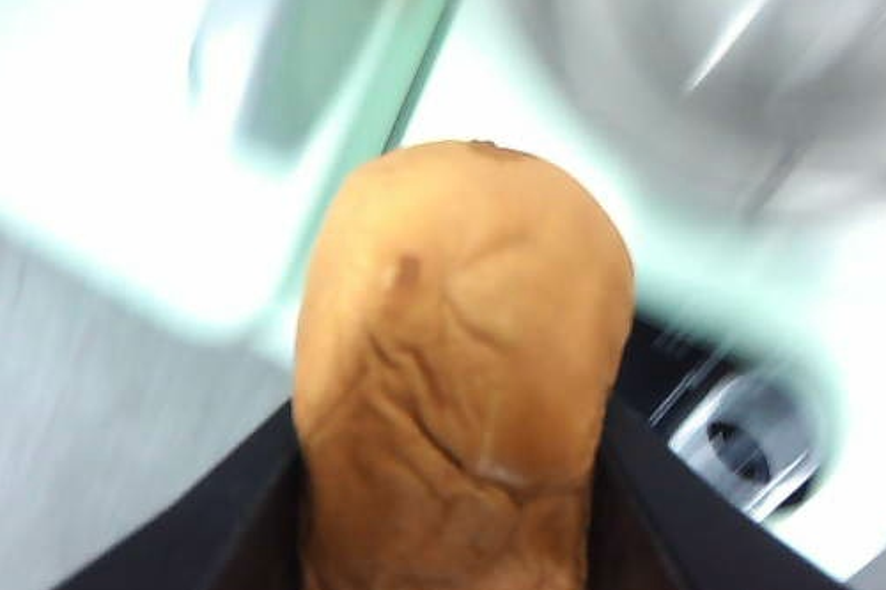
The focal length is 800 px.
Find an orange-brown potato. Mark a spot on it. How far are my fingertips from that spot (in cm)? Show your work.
Where the fingertips would meet: at (444, 408), depth ≈ 12.3 cm
Orange-brown potato: at (468, 303), depth ≈ 9.3 cm
Forward = object depth - fingertip depth = 9.3 - 12.3 = -3.0 cm
Right of the fingertips ≈ 0.3 cm
Down from the fingertips ≈ -1.9 cm
Total distance = sqrt(forward^2 + right^2 + down^2) = sqrt((-3.0)^2 + 0.3^2 + (-1.9)^2) = 3.6 cm
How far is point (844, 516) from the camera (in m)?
0.22
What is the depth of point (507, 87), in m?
0.25
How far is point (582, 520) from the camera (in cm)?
9.3
